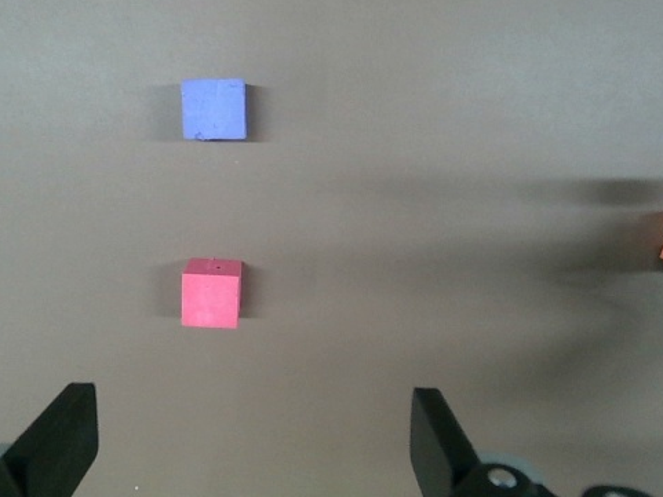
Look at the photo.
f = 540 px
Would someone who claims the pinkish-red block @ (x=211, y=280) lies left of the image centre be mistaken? no
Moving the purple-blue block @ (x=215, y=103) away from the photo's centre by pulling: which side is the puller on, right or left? left
